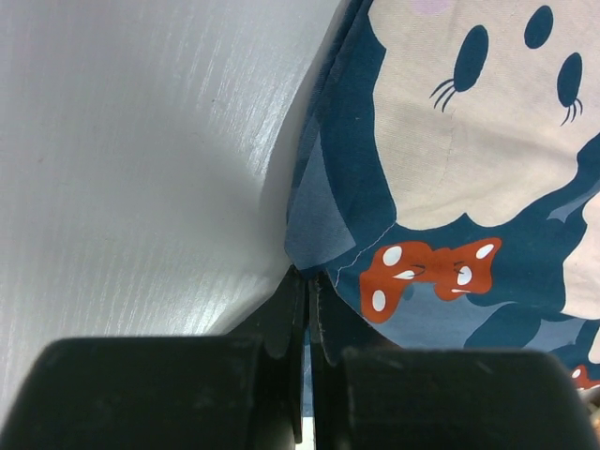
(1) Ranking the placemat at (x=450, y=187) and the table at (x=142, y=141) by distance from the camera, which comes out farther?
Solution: The placemat
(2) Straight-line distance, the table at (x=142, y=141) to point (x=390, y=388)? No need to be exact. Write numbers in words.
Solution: Nine centimetres
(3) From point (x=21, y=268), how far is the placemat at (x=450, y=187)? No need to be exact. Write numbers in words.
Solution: Fifteen centimetres
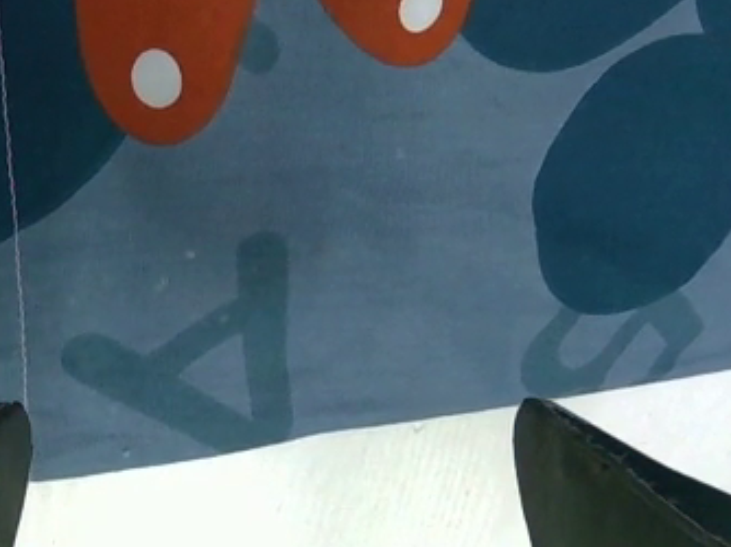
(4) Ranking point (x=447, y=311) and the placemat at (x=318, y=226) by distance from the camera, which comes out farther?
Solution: Point (x=447, y=311)
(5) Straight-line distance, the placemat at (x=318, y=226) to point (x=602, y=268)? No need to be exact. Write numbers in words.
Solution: Eight centimetres
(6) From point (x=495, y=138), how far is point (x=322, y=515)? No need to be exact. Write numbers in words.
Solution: Eleven centimetres
